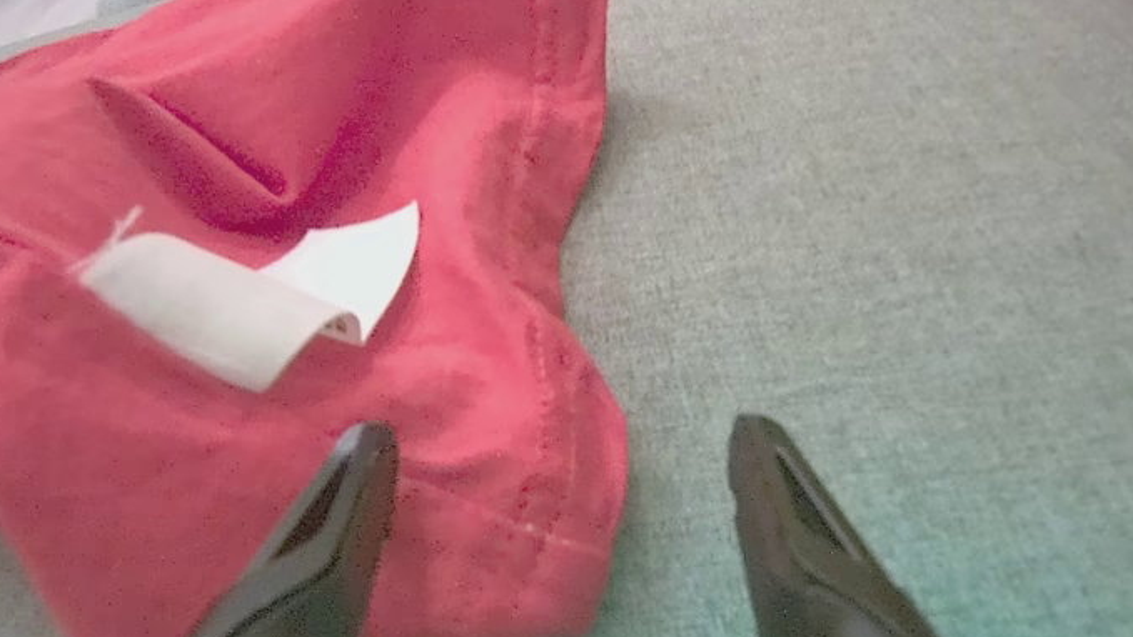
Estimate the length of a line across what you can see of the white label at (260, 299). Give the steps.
Actual size ≈ 4.3 cm
Opposite edges: (104, 303), (395, 296)
Size in the image = √((395 - 104)² + (303 - 296)²) = 291 px
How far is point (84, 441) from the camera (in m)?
0.095
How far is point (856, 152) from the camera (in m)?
0.165
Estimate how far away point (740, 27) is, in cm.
20.7
